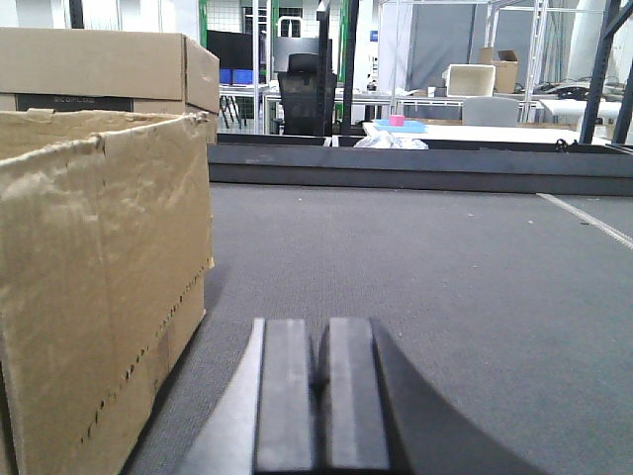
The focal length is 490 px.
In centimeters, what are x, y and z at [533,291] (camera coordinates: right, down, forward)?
(24.8, 8.0, 55.7)

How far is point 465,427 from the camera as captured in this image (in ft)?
0.25

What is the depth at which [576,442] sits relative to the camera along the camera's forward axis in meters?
0.32

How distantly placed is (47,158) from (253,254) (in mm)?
470

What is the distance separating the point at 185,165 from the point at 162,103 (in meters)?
0.59

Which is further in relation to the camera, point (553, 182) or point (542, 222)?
point (553, 182)

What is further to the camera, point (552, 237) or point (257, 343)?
point (552, 237)

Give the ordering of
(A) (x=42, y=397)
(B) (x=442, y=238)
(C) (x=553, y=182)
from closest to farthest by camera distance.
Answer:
(A) (x=42, y=397) < (B) (x=442, y=238) < (C) (x=553, y=182)

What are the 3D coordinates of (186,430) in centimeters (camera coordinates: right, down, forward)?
(-8.4, 13.7, 32.0)

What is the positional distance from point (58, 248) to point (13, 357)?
45 millimetres

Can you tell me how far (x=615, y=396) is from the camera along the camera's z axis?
37.3 centimetres

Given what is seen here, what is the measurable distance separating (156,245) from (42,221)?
133 millimetres

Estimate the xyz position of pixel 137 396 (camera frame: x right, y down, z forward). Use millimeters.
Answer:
(-107, 106, 296)

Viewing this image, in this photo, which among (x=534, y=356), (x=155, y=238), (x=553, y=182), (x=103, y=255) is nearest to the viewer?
(x=103, y=255)

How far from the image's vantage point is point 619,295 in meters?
0.55

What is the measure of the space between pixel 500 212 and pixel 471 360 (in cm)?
50.4

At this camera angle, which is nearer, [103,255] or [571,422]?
[103,255]

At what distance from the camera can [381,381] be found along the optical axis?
8.9 cm

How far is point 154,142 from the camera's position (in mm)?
306

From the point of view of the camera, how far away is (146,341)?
0.31 m

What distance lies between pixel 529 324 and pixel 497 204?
0.46 metres

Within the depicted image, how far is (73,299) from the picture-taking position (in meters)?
0.21

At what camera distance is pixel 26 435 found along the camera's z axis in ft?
0.57
